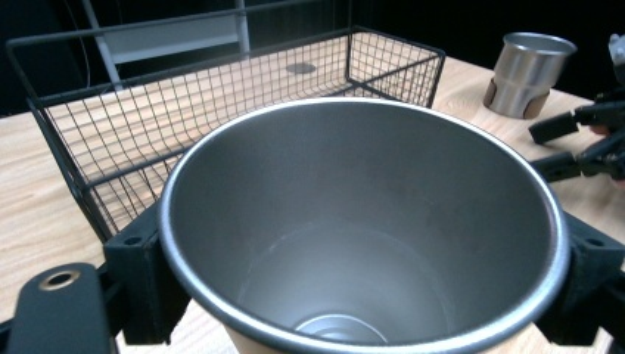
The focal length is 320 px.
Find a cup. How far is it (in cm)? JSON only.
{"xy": [534, 55], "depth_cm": 35.8}
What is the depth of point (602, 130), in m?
0.315
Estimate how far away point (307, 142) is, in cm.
9.7
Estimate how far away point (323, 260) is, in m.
0.123
